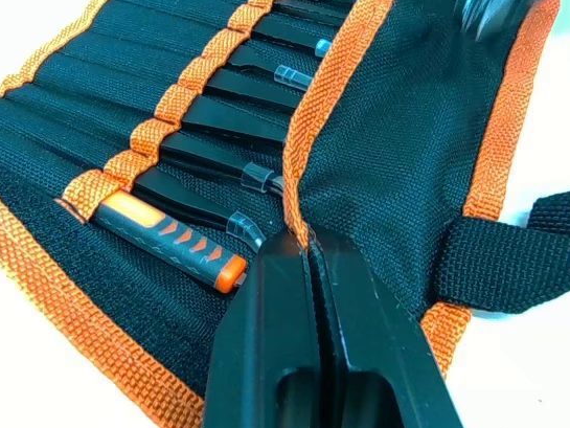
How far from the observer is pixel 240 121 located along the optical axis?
117 millimetres

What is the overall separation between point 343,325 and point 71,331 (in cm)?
6.0

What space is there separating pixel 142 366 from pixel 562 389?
88 mm

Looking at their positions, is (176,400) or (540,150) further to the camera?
(540,150)

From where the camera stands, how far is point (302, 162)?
10.9 centimetres

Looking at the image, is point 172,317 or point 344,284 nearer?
point 344,284

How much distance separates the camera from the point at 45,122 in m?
0.115

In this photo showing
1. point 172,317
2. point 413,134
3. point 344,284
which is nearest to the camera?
point 344,284

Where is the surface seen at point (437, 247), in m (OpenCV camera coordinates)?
(0.038, 0.008, 0.105)

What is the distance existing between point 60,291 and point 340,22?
0.117m

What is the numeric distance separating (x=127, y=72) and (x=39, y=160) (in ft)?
0.133

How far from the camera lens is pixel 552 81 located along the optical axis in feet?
0.414

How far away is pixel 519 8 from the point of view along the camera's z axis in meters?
0.127

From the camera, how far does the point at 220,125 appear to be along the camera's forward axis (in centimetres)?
11.7

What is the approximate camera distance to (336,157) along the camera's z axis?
0.112 metres

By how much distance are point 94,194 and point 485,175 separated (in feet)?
0.343

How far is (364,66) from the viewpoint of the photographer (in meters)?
0.124

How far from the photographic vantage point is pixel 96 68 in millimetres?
128

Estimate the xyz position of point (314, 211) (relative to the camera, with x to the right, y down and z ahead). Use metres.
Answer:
(0.007, -0.001, 0.104)

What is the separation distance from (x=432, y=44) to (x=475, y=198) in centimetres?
5.6

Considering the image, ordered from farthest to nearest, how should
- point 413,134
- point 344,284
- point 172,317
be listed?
1. point 413,134
2. point 172,317
3. point 344,284

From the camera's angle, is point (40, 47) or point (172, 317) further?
point (40, 47)

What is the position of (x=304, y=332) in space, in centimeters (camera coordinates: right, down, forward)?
(0.3, 1.8, 6.3)
